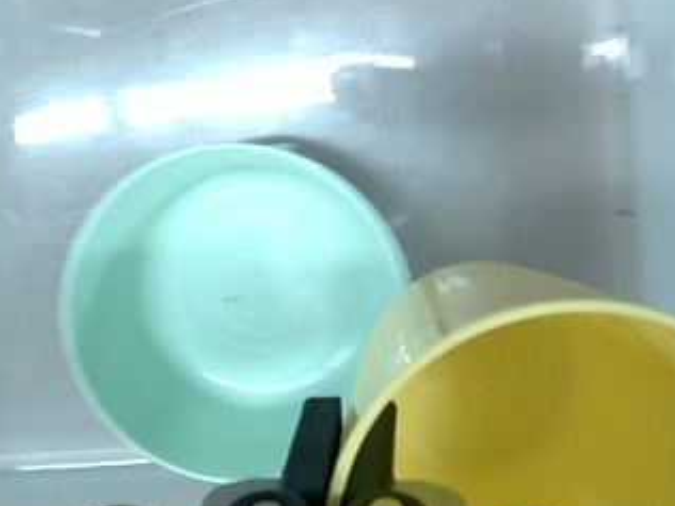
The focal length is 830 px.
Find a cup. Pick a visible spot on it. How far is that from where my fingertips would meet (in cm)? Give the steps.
Where the fingertips would meet: at (345, 480), depth ≈ 16.4 cm
Cup: at (231, 274), depth ≈ 32.9 cm
Forward = object depth - fingertip depth = 32.9 - 16.4 = 16.5 cm
Right of the fingertips ≈ -5.6 cm
Down from the fingertips ≈ -2.0 cm
Total distance = √(forward² + right² + down²) = √(16.5² + (-5.6)² + (-2.0)²) = 17.5 cm
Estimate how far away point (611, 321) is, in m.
0.201
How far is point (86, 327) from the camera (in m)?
0.297
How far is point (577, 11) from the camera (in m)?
0.314
